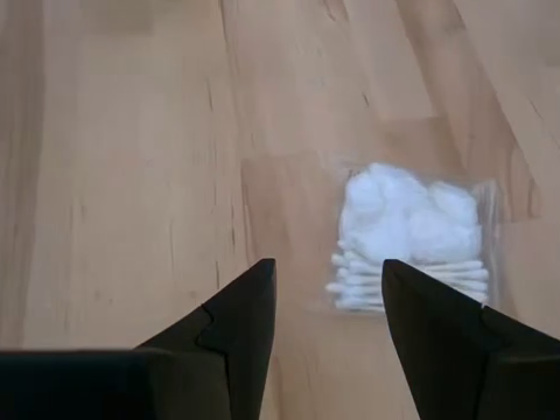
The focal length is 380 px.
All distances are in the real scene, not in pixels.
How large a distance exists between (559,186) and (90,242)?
11.19 inches

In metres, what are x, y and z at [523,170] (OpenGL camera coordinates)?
(0.159, 0.026, -0.238)

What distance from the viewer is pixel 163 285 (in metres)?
0.194

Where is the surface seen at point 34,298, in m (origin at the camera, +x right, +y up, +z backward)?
(-0.119, -0.043, -0.187)

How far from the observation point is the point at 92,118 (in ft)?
0.749

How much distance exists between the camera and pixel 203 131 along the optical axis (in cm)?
23.0

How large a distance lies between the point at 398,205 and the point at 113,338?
0.155 meters

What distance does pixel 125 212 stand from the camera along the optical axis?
207 mm

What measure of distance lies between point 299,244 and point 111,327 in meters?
0.102

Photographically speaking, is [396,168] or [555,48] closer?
[396,168]

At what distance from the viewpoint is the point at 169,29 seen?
0.260 meters

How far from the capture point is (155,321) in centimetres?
18.7

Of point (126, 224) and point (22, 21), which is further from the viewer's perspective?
point (22, 21)

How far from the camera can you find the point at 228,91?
243mm

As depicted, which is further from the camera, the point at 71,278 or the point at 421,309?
the point at 71,278

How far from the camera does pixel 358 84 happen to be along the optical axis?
0.833 ft

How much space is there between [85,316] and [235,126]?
0.131 m

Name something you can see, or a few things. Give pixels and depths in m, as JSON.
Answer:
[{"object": "packet", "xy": [413, 237], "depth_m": 0.187}]
